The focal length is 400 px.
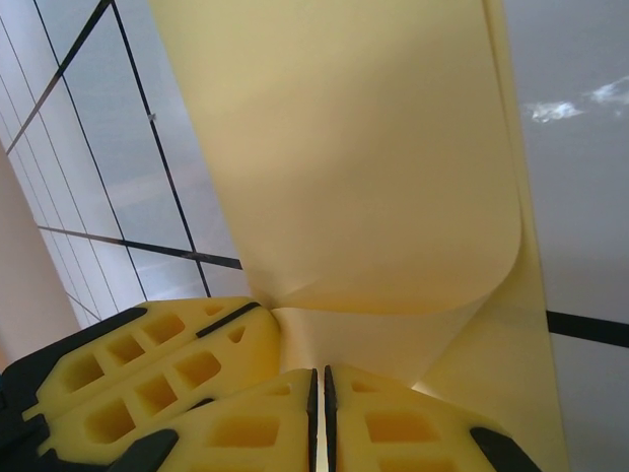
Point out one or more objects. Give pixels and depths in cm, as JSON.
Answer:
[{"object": "paper", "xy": [364, 164], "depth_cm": 8.4}]

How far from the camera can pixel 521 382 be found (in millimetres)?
74

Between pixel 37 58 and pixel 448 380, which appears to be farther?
pixel 37 58

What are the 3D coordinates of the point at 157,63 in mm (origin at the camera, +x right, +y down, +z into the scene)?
(-52, -58, 133)

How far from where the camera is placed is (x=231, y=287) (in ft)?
0.498

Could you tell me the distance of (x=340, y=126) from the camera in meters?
0.084

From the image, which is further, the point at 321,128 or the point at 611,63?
the point at 321,128

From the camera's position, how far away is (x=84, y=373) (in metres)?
0.111

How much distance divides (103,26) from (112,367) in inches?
5.09

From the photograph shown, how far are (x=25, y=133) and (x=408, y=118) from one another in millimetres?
411

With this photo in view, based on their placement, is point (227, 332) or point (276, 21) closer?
point (276, 21)

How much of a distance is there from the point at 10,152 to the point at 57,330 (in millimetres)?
274

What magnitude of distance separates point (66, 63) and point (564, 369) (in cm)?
24.5

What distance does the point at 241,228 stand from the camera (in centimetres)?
13.0

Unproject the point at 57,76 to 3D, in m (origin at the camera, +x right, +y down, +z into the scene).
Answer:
(-0.146, -0.090, 0.225)

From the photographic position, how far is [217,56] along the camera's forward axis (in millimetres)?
107

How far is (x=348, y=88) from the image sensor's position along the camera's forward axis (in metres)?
0.079

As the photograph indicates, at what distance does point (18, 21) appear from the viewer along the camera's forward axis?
0.245 m
